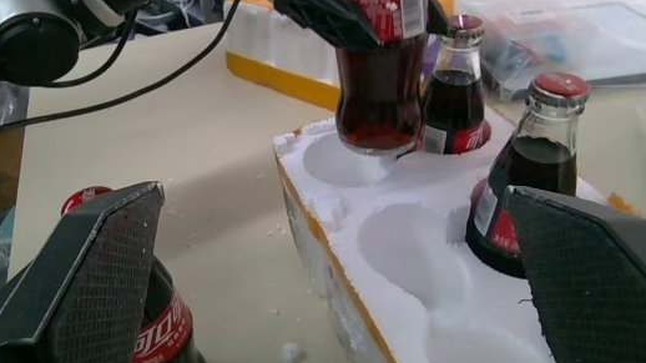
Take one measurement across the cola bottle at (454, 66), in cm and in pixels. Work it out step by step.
Physical span ≈ 9.7 cm
Opposite edges: (454, 16), (454, 152)
Span in the image = 152 - 16 = 136 px
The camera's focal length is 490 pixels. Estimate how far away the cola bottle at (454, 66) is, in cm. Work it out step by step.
Depth = focal length × physical span / span in the image = 490 × 9.7 / 136 = 34.9 cm
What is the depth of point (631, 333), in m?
0.065
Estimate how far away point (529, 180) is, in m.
0.274
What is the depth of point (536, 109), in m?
0.257
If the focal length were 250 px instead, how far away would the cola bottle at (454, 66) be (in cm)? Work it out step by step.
Depth = focal length × physical span / span in the image = 250 × 9.7 / 136 = 17.8 cm
